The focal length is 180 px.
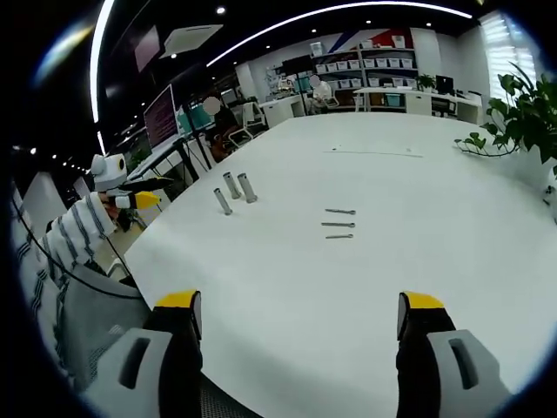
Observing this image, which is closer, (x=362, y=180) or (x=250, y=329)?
(x=250, y=329)

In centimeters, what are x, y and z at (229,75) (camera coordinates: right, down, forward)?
(-200.7, -453.8, 456.6)

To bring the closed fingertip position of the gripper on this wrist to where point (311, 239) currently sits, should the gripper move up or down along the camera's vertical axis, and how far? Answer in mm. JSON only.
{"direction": "up", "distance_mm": 24}

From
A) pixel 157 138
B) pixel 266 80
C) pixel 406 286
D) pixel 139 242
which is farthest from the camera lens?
pixel 266 80

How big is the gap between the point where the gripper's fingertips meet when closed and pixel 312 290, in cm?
9.1

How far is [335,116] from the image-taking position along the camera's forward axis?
2.956ft

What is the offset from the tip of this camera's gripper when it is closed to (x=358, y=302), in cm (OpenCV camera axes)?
(7.1, 3.7, 5.4)

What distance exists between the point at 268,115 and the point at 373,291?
3653mm

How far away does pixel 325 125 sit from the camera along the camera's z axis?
76.3 cm

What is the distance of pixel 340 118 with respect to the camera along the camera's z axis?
823 mm

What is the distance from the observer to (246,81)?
476.9 centimetres

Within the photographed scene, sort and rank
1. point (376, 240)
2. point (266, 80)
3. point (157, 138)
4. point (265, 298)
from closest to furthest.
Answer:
point (265, 298)
point (376, 240)
point (157, 138)
point (266, 80)

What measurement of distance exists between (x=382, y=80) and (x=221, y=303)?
17.063 feet

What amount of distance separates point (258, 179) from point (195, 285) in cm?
31.3

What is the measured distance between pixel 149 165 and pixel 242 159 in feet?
1.175

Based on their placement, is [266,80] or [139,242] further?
[266,80]

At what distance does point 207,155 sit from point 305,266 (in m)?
2.276

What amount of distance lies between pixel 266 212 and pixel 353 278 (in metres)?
0.212

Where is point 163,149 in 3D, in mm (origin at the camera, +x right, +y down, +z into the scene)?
(-498, -252, 566)

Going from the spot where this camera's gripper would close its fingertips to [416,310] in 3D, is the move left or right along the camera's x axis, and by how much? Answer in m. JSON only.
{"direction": "right", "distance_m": 0.044}

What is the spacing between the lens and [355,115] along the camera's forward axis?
0.834 meters

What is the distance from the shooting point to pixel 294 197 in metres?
0.371

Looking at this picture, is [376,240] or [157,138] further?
[157,138]

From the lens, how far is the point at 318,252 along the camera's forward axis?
24.9cm

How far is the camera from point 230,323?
19.4 centimetres

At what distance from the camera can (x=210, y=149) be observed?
214.4cm

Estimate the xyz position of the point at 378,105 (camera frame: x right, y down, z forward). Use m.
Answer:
(2.223, -2.736, 3.729)
